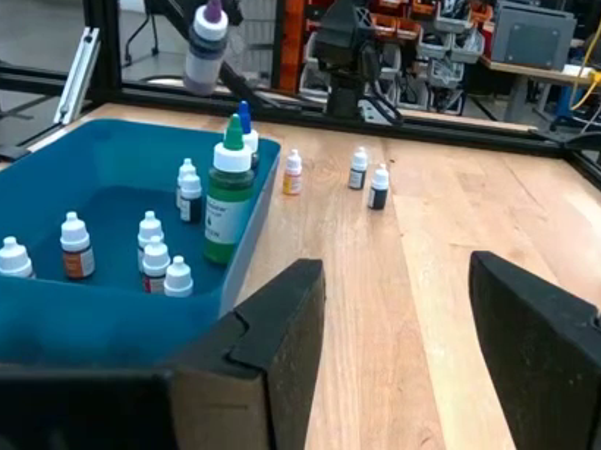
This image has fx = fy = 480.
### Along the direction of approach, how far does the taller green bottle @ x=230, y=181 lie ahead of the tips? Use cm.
23.1

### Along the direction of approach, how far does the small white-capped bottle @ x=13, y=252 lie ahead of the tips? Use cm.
14.8

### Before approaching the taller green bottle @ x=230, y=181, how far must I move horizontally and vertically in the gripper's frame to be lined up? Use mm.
left by 101, down by 61

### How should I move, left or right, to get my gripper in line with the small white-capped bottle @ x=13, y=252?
left

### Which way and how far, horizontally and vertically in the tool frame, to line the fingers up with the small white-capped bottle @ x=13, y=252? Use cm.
left by 20.9, down by 7.6

